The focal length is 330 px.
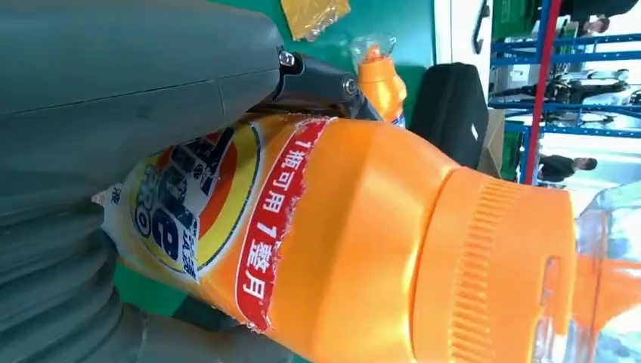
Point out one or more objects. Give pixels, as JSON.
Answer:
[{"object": "labelled bottle", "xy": [363, 228]}]

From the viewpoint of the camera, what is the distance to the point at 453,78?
0.606 metres

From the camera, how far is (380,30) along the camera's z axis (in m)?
0.505
